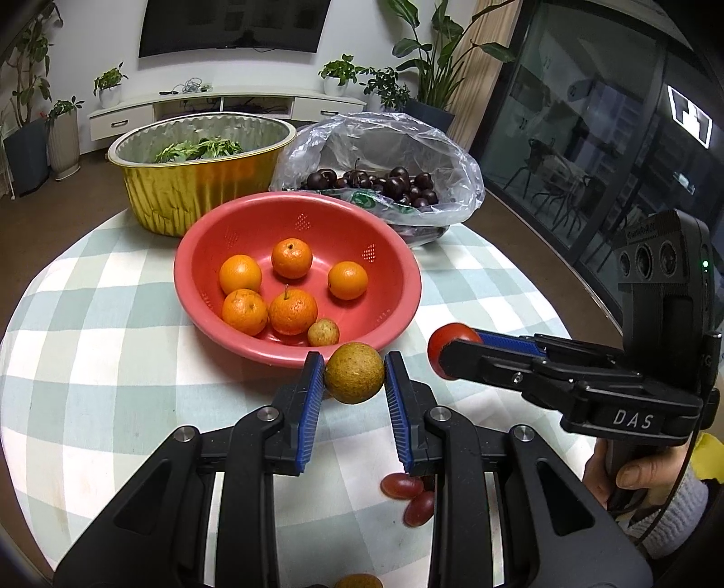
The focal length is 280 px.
Does a push to the right in the image carry the small speckled fruit at <322, 333> toward or away from the tomato at <448, 339>? -> Toward
Would a stick that only spans the distance from the camera to the tomato at <448, 339> be long enough to touch the small speckled fruit at <322, 333> from the camera? -> No
Does the left half of the photo contain more or less of the gold foil pan at <190, 186> than the right half? -> More
